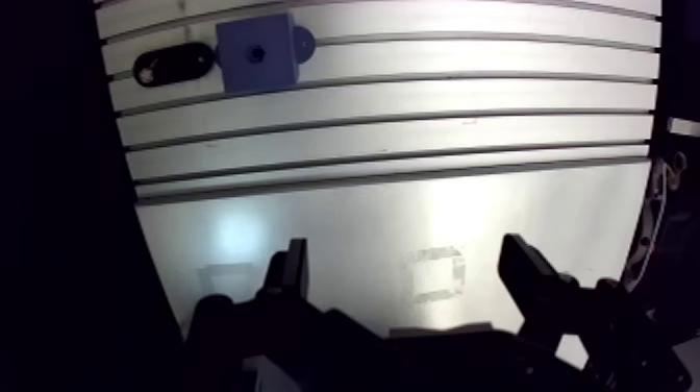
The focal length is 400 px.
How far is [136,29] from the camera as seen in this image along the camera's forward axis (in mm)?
419

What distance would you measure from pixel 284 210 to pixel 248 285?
14.2 cm

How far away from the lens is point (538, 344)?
86mm

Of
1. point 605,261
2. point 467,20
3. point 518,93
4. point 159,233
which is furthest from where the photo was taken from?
point 605,261

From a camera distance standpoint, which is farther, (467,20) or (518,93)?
(518,93)

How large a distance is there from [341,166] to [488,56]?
0.233 m

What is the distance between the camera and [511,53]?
17.43 inches

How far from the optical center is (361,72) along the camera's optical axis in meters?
0.454

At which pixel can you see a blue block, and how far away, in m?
(256, 53), 0.384 m

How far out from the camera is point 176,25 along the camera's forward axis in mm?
427

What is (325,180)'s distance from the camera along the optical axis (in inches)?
20.24

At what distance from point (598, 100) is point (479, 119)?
19.5 cm

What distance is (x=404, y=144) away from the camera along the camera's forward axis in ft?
1.623

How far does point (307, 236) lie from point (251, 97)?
0.648 feet

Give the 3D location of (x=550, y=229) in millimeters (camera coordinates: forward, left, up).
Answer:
(544, -328, -45)

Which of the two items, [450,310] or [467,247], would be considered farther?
[450,310]

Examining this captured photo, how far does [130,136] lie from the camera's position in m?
0.478

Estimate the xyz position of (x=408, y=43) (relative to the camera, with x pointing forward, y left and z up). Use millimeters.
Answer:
(439, -87, 184)
